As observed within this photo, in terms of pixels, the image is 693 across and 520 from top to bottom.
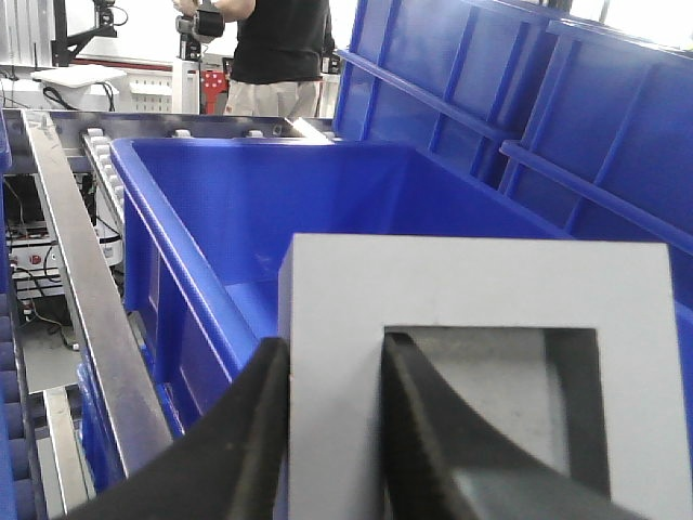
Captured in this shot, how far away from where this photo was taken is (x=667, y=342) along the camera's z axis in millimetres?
124

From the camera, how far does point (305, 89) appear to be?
189.8 cm

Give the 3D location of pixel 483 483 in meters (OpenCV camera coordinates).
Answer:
(0.018, 0.030, 0.066)

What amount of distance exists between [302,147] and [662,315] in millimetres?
461

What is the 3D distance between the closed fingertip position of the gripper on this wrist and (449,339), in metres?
0.029

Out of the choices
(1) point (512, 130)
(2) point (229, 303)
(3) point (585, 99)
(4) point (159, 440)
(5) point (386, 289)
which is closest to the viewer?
(5) point (386, 289)

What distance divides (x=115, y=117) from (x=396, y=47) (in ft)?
1.680

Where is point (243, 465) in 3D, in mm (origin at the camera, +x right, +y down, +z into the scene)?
(-12, 30, 70)

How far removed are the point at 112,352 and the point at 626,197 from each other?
571mm

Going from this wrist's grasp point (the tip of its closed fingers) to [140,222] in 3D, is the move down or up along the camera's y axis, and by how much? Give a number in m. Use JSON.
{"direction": "up", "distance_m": 0.042}

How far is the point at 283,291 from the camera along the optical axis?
0.438ft

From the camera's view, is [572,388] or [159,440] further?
[159,440]

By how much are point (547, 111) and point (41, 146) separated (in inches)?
28.04

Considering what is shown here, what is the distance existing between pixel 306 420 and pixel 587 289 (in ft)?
0.231

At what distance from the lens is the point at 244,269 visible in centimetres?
59.6

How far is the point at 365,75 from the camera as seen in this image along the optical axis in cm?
102.7

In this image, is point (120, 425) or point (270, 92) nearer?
point (120, 425)

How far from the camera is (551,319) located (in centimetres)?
12.2

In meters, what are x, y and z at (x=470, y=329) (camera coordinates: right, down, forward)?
(0.033, 0.022, 0.127)

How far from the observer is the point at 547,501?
6.2cm

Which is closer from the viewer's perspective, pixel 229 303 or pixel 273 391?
pixel 273 391

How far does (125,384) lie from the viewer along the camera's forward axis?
0.425 metres

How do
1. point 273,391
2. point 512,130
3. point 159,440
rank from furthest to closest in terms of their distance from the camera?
1. point 512,130
2. point 159,440
3. point 273,391

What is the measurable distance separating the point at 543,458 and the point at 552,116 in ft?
2.089

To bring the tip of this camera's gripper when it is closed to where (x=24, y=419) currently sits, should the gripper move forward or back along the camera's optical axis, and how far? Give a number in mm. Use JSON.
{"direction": "forward", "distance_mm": 288}

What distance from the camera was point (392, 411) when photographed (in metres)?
0.105

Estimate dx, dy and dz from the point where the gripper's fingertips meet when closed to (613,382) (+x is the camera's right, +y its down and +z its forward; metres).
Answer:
(0.063, 0.003, 0.000)
